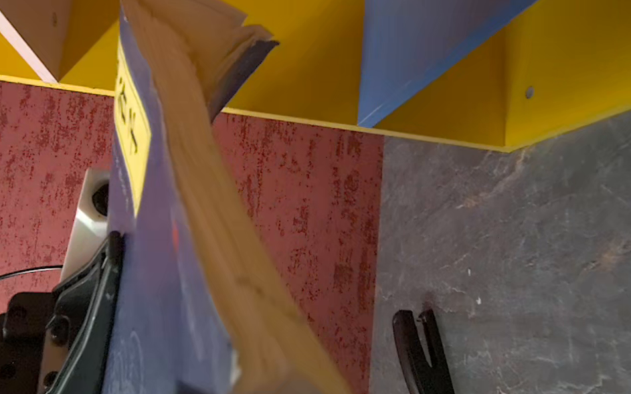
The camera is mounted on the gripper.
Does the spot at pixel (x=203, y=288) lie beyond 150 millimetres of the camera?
nope
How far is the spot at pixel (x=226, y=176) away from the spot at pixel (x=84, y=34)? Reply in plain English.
The distance of the spot at pixel (x=226, y=176) from the spot at pixel (x=84, y=34) is about 320 millimetres.
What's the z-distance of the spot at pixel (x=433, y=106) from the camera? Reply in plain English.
Seen from the camera, the spot at pixel (x=433, y=106) lies at a depth of 411 millimetres.
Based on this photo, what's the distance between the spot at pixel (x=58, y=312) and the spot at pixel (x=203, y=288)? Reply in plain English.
Going straight from the spot at pixel (x=58, y=312) to the spot at pixel (x=203, y=288) covers 147 millimetres.
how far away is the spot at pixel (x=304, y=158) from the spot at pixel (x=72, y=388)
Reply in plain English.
The distance separating the spot at pixel (x=72, y=388) and the spot at pixel (x=304, y=158) is roughly 607 millimetres.
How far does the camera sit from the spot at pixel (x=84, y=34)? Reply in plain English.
The depth at the spot at pixel (x=84, y=34) is 339 millimetres.
